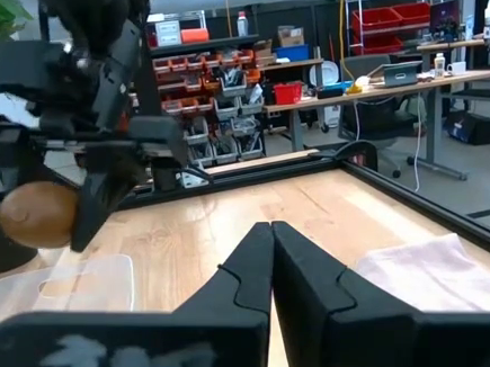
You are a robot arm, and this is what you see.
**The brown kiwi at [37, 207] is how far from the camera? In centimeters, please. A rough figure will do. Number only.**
25

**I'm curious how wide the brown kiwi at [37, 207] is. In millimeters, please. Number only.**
50

